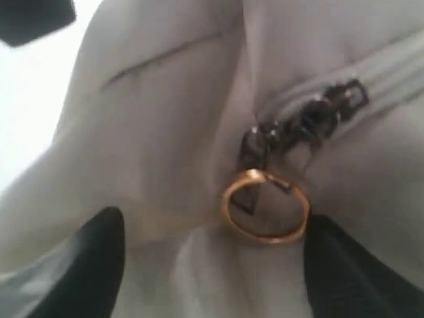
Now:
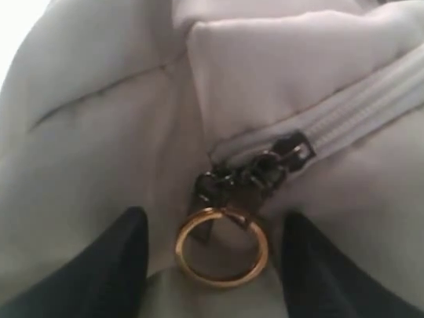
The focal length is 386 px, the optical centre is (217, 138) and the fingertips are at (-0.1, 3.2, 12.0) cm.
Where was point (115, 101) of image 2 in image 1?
[172, 70]
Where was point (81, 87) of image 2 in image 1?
[144, 53]
